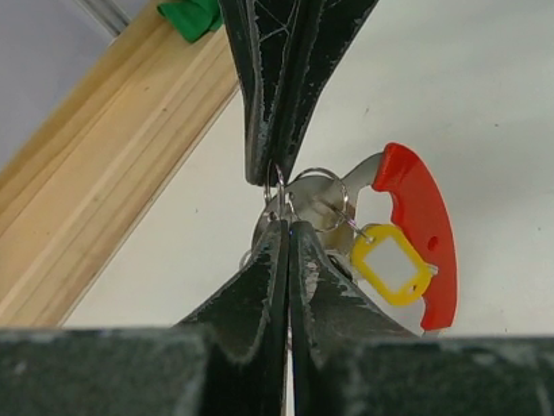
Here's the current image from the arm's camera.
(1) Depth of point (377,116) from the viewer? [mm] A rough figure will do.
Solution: 406 millimeters
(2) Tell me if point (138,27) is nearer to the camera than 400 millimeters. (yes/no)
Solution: No
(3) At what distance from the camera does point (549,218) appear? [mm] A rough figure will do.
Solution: 285 millimeters
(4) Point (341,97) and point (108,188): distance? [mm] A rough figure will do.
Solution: 220 millimeters
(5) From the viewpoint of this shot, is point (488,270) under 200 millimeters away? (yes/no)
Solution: No
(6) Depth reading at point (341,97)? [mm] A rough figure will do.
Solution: 444 millimeters
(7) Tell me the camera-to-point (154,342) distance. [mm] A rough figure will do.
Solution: 35 millimeters
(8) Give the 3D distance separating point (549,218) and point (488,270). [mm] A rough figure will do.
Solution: 45 millimeters
